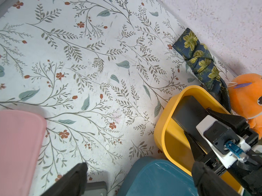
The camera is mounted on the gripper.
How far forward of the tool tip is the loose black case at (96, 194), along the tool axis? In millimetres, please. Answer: 51
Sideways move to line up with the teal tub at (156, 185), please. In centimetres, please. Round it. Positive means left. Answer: -3
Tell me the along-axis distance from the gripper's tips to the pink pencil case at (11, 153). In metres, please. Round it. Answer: 0.07
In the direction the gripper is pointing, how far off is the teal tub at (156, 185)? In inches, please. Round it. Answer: 4
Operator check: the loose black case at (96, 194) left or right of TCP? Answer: left
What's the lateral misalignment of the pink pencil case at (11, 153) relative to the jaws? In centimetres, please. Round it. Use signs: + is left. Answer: 21
